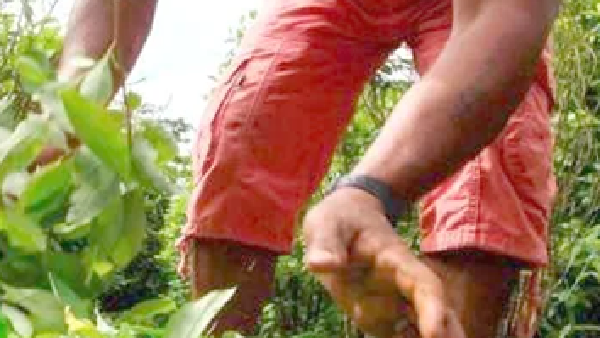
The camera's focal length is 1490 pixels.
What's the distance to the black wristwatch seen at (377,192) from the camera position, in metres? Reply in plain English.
The distance between the lens and the black wristwatch seen at (377,192) is 1.3 m.

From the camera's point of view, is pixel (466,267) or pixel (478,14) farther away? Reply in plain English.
From the camera's viewpoint, the farther of pixel (478,14) and pixel (466,267) is pixel (466,267).

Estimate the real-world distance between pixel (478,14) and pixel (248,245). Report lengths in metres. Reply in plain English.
A string stretched from pixel (478,14) to pixel (248,245) would measure 0.6 m.

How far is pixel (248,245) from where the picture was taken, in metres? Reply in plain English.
Pixel (248,245) appears at a camera distance of 1.9 m.

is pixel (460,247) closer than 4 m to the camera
Yes.

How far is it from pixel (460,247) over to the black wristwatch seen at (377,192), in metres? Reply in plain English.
The distance separating pixel (460,247) and the black wristwatch seen at (377,192) is roughly 0.5 m.

